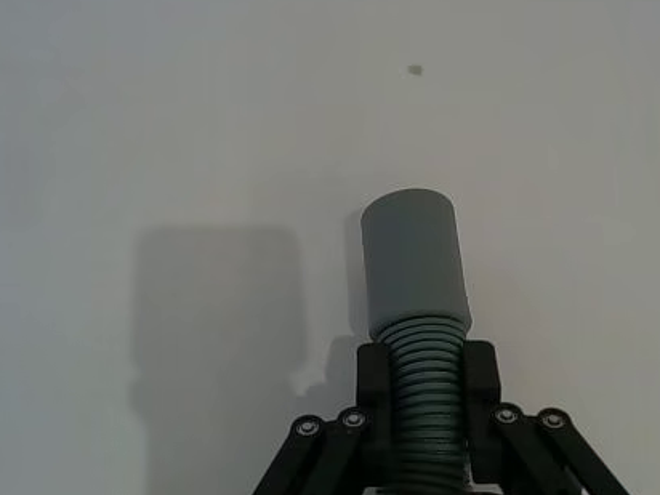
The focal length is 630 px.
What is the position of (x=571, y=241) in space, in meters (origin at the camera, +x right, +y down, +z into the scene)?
(0.079, -0.002, 0.200)

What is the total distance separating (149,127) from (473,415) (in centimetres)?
15.6

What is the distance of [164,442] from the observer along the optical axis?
7.15 inches

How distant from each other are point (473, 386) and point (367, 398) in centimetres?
2.6

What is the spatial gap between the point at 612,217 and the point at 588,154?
26 mm

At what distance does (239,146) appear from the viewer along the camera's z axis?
228 millimetres

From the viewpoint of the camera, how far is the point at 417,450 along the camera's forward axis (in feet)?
0.487

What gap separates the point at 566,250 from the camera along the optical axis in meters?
0.198

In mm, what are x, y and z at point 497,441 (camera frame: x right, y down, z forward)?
(40, 46, 144)

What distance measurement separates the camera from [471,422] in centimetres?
14.8

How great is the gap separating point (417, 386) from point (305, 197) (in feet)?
0.280

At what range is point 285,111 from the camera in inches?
9.15

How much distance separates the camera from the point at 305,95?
0.772 feet

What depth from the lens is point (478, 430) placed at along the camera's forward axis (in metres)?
0.146
